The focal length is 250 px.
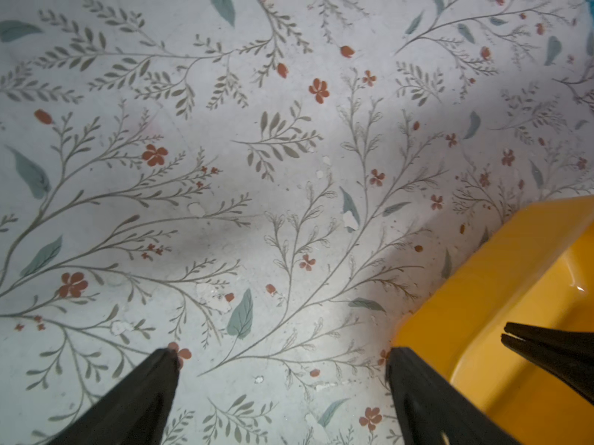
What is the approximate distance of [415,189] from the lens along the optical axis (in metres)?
0.22

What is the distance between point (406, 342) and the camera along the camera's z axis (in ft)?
0.65

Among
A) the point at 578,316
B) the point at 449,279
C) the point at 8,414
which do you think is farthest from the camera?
the point at 578,316

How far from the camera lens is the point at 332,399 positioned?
0.660ft

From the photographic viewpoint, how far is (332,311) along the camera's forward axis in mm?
202

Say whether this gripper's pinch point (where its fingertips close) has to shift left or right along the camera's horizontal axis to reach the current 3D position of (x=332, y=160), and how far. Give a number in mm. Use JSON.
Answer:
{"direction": "right", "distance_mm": 29}

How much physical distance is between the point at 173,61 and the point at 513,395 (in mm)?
394

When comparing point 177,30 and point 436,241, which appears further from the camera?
point 436,241

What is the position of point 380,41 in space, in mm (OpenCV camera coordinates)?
(71, -146, 213)

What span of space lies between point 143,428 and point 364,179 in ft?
0.63

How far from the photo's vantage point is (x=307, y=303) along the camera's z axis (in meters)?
0.20

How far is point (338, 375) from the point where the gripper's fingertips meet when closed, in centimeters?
13.0

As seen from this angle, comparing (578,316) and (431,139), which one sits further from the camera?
(578,316)

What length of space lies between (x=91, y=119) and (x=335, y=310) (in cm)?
21.2

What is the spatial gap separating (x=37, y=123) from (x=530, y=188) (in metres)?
0.42

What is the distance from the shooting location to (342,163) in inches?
8.04

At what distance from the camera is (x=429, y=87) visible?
22.7 cm

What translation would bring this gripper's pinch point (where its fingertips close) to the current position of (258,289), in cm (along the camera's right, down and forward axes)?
(-2.8, -0.2, 9.1)

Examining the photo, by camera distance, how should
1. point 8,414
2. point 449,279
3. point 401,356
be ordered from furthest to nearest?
point 449,279 > point 8,414 > point 401,356

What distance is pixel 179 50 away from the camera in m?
0.17

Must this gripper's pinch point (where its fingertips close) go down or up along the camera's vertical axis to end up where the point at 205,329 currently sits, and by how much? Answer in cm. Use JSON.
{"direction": "down", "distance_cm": 2.2}

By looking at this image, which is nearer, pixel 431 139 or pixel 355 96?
pixel 355 96

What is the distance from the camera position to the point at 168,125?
0.558 feet

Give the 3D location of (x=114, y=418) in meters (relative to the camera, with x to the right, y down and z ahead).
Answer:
(-0.045, 0.045, 0.061)

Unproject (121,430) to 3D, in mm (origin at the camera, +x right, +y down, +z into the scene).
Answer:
(-45, 50, 63)

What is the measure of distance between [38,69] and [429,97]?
0.952ft

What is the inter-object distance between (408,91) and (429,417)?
0.745 feet
